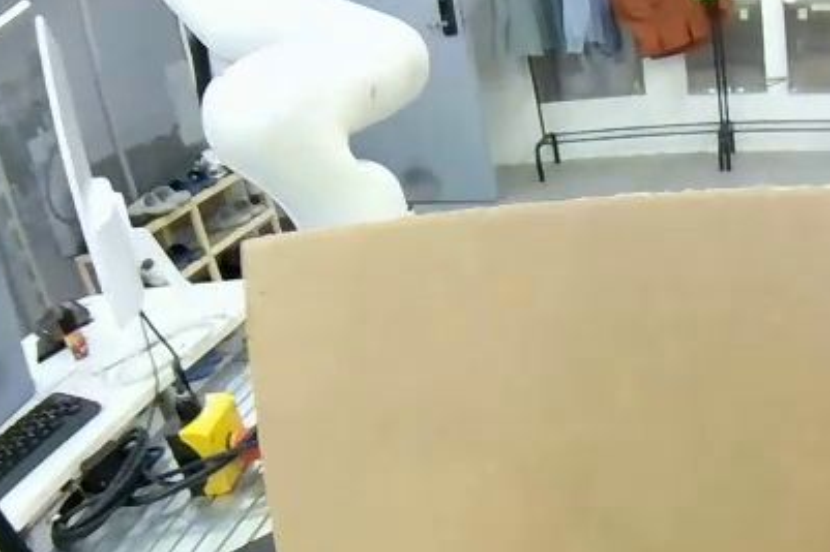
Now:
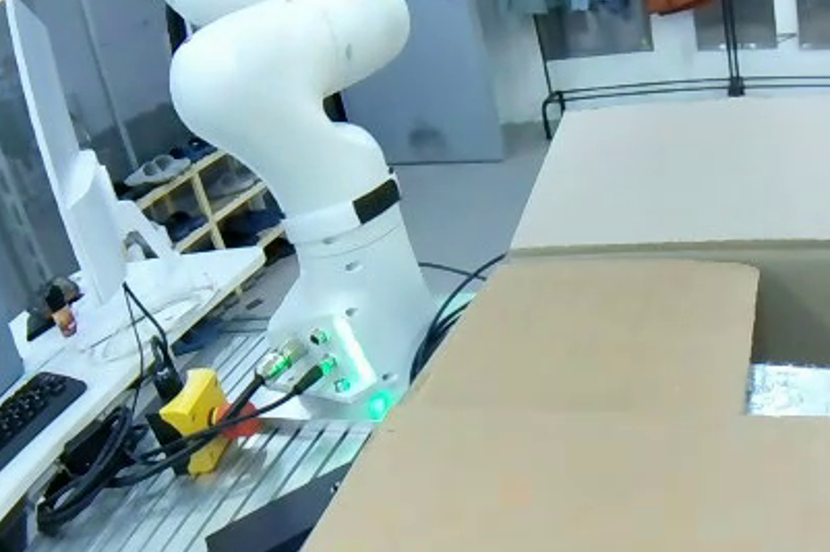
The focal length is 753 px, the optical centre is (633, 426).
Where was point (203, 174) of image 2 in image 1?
[203, 207]
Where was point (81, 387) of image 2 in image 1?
[96, 408]
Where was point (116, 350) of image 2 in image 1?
[130, 374]
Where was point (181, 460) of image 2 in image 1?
[198, 481]
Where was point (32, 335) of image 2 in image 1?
[42, 357]
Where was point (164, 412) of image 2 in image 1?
[184, 433]
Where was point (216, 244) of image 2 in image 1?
[214, 277]
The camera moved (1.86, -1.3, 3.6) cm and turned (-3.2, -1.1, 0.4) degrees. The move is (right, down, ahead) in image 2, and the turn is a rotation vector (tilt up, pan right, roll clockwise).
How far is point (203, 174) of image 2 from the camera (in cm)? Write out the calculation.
Same point in image 1: (203, 207)
Lens distortion: too large to triangulate
Depth by eye ≈ 272.9 cm
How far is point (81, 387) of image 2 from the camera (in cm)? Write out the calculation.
Same point in image 1: (96, 408)
Lens distortion: too large to triangulate
Depth by eye ≈ 71.7 cm
